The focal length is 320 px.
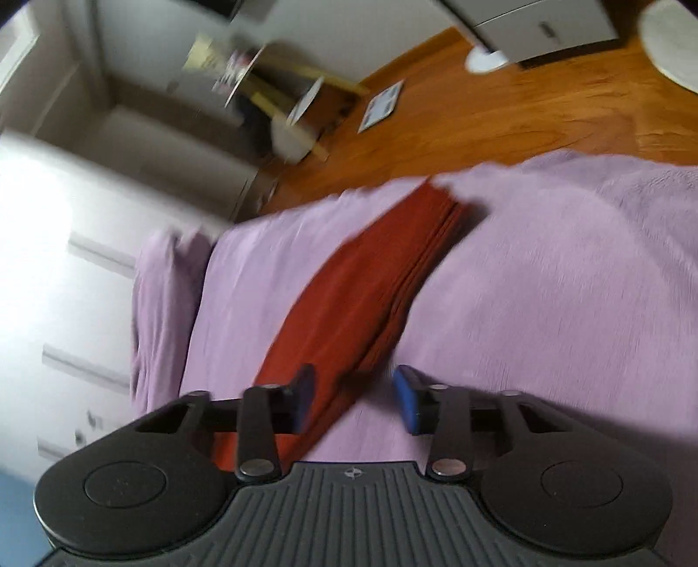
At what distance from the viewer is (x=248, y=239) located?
53.0cm

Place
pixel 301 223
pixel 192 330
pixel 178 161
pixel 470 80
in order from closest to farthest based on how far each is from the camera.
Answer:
1. pixel 301 223
2. pixel 192 330
3. pixel 470 80
4. pixel 178 161

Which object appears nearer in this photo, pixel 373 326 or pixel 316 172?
pixel 373 326

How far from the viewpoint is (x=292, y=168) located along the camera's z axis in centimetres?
238.6

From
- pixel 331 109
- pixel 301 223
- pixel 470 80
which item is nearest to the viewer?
pixel 301 223

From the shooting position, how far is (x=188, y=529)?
1.42 inches

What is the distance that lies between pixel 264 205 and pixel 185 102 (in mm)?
1313

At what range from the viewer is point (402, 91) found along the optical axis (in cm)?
141.1

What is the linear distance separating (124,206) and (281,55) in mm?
1372

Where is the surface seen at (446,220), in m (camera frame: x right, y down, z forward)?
(0.045, -0.037, 0.151)

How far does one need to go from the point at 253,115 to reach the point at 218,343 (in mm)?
1885

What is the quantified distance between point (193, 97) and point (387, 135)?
6.687 ft

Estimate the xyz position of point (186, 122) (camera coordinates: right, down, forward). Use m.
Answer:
(-1.714, -1.774, 2.662)

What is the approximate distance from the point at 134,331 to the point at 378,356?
1.010 meters

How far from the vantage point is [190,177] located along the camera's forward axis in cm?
310.6

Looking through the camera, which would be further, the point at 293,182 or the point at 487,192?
the point at 293,182

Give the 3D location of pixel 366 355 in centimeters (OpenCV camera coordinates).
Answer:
(0.7, 3.2, 17.1)

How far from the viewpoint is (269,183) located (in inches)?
109.70

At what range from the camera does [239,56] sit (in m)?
1.345

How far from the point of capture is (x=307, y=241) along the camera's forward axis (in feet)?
0.997

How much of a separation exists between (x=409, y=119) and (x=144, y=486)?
1.492 m

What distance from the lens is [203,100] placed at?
2.270 meters

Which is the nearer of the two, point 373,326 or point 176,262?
point 373,326
